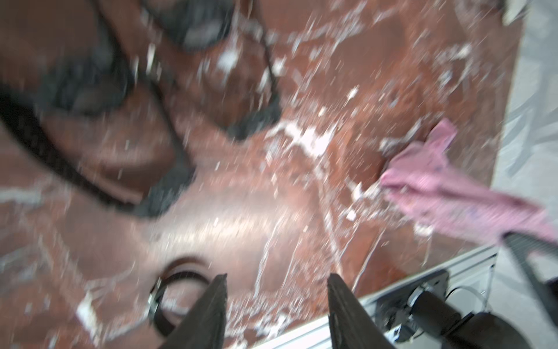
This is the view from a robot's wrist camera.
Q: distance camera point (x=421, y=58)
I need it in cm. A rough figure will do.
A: about 29 cm
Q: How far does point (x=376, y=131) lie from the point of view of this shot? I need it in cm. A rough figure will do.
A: about 28 cm
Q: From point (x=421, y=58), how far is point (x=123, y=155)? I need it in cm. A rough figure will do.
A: about 40 cm
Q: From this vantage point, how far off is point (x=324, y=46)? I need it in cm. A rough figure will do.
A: about 23 cm
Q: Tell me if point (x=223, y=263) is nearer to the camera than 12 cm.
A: no
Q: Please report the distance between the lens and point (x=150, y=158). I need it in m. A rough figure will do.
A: about 0.18 m
